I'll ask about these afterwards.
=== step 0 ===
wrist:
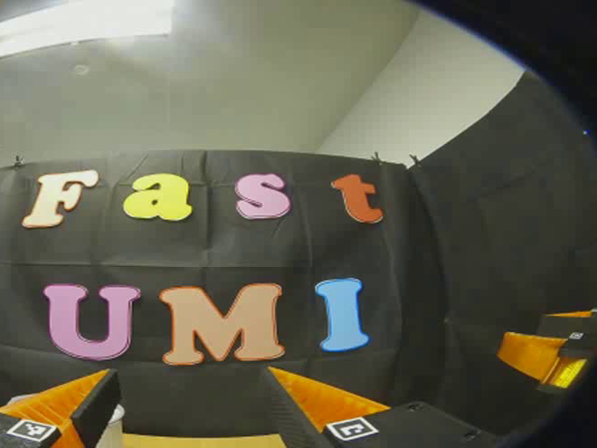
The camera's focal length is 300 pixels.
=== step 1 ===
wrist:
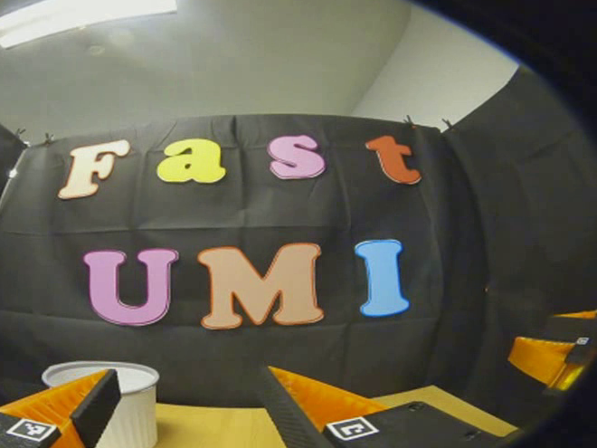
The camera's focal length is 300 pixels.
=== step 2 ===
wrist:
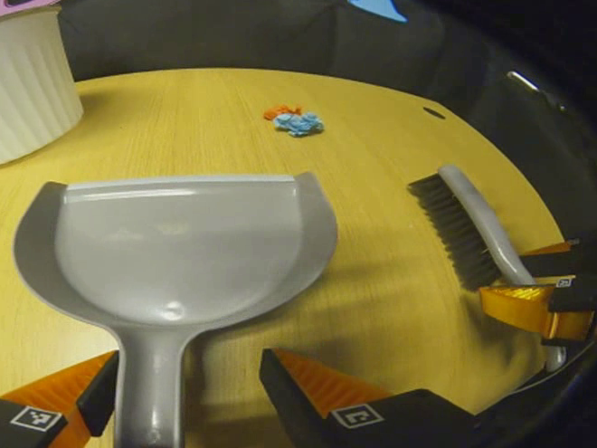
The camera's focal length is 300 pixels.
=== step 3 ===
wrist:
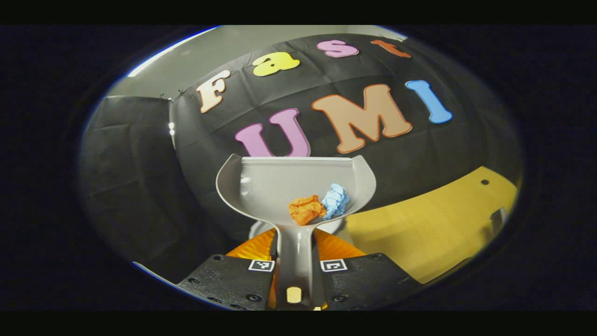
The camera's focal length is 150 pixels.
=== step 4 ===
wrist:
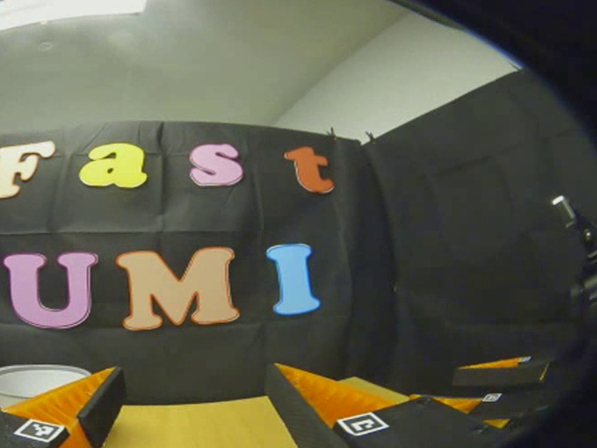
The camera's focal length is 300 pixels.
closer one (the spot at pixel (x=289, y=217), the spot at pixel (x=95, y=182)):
The spot at pixel (x=95, y=182).
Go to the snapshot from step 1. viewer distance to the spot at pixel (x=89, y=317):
46.7 centimetres.
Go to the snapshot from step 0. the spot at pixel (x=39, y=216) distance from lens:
47.9 centimetres.
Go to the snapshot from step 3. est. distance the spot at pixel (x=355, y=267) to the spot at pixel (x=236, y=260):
6.7 centimetres.
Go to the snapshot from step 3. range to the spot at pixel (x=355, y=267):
5.9 centimetres.
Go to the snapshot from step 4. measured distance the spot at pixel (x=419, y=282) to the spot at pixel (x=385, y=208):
25.0 centimetres.
